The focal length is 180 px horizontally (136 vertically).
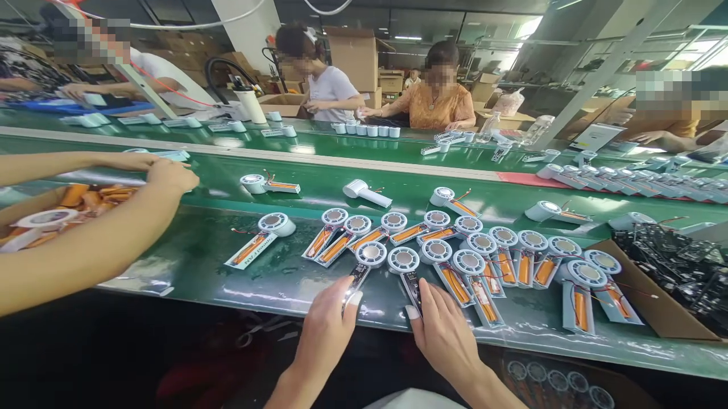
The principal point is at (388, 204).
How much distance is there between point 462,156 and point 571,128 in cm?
78.6

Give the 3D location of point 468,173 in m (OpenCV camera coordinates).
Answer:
(0.301, -0.154, 0.680)

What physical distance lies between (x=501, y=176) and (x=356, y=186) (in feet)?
1.866

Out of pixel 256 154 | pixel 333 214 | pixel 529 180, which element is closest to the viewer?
pixel 333 214

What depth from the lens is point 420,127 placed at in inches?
47.67

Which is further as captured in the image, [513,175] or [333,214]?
[513,175]

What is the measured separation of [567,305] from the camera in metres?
0.315

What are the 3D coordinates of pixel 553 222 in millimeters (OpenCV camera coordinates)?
(494, 73, 539)

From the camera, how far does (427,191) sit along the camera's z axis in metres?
0.605

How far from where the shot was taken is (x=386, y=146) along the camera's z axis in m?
1.051

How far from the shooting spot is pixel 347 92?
3.897ft

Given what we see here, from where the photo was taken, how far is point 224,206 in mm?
507

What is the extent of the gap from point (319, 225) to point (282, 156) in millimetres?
525

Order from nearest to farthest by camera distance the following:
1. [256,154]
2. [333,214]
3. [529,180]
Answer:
[333,214] < [529,180] < [256,154]

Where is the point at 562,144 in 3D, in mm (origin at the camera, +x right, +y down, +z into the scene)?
(1184, -539, 1221)

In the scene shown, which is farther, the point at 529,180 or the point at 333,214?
the point at 529,180

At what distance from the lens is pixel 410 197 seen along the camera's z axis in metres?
0.588

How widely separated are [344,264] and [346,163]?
53.4 cm

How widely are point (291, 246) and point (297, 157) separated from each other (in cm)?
54.7

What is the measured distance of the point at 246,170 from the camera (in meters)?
0.680

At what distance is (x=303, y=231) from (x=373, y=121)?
62.28 inches

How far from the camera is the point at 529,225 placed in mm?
550
